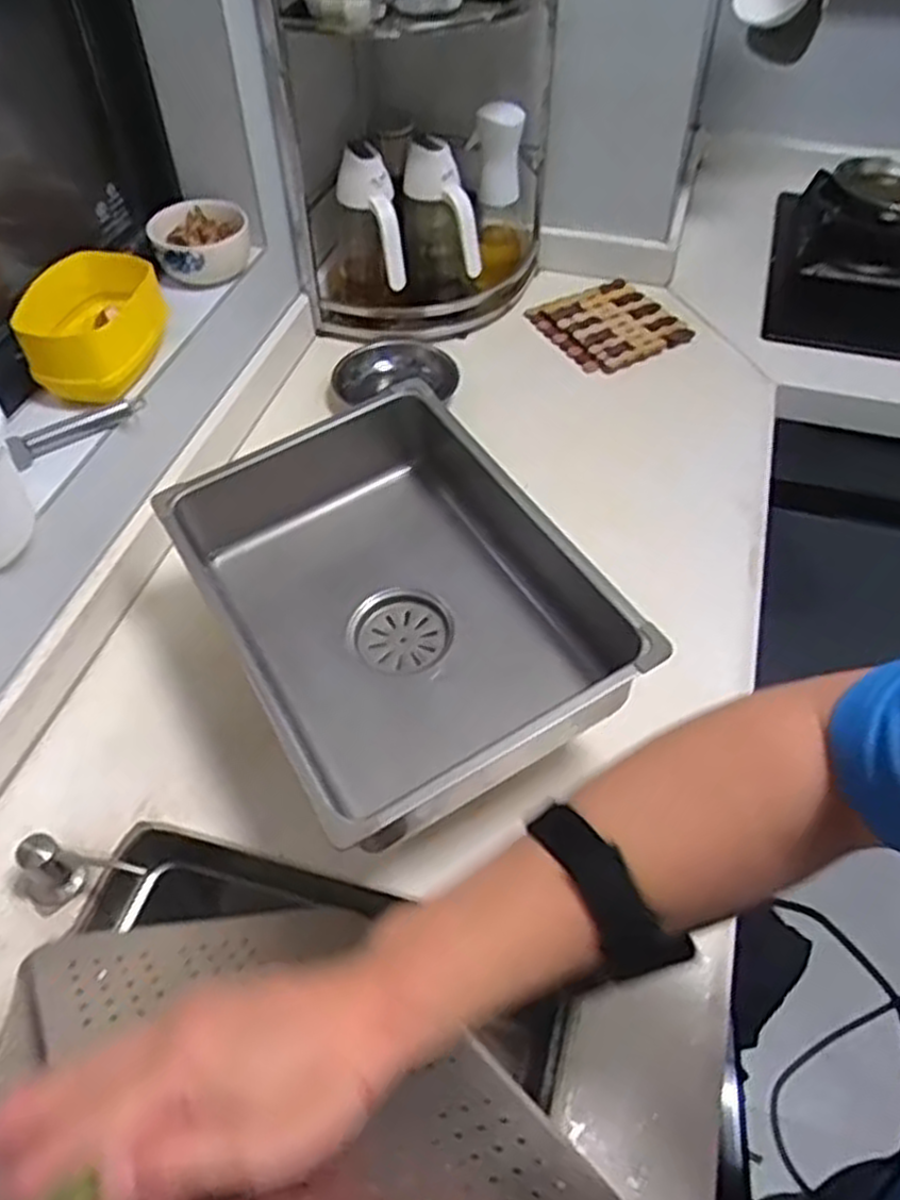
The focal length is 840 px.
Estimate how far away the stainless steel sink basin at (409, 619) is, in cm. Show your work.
Opposite edges: (331, 417), (520, 772)
Real size across the line of sight: about 32.4 cm
Apparent size = sqrt((520 - 331)^2 + (772 - 417)^2) = 402 px
Depth = focal length * real size / apparent size = 840 * 32.4 / 402 = 67.7 cm
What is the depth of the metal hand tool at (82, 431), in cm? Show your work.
Opposite edges: (8, 448), (143, 404)
Real size across the line of sight: about 12.4 cm
Apparent size = sqrt((143 - 8)^2 + (448 - 404)^2) = 142 px
Depth = focal length * real size / apparent size = 840 * 12.4 / 142 = 73.4 cm
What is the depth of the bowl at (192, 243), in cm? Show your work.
Opposite edges: (146, 236), (250, 236)
Real size across the line of sight: about 10.8 cm
Apparent size = 250 - 146 = 104 px
Depth = focal length * real size / apparent size = 840 * 10.8 / 104 = 87.2 cm
